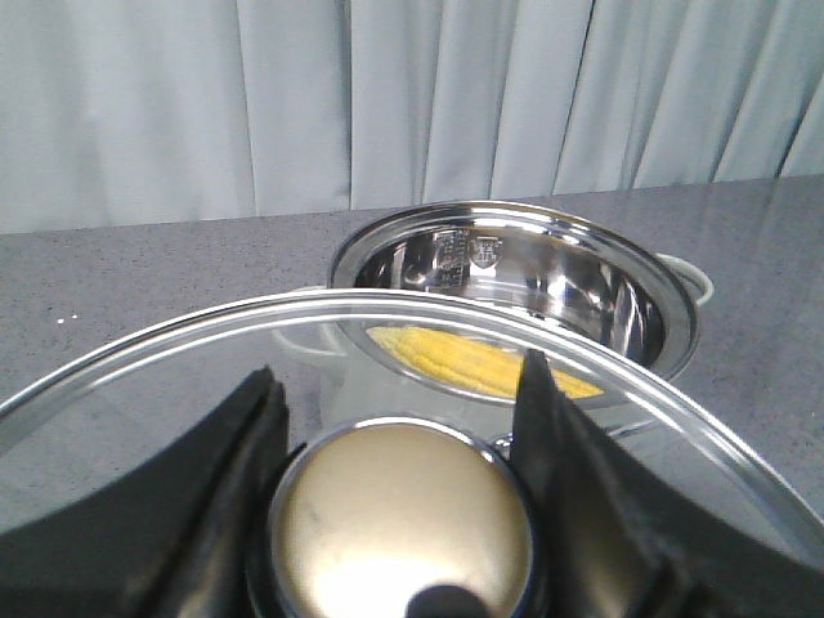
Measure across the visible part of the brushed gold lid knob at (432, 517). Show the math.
Actual span ~ 3.9 cm
Endpoints: (269, 517), (533, 517)
Span in the image = 533 - 269 = 264 px
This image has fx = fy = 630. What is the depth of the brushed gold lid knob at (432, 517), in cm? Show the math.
Distance = focal length * actual span / span in the image = 630 * 3.9 / 264 = 9.3 cm
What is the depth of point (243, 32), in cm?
64.1
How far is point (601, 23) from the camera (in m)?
0.75
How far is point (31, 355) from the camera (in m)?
0.53
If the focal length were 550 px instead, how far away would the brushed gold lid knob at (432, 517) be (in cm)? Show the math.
Distance = focal length * actual span / span in the image = 550 * 3.9 / 264 = 8.1 cm
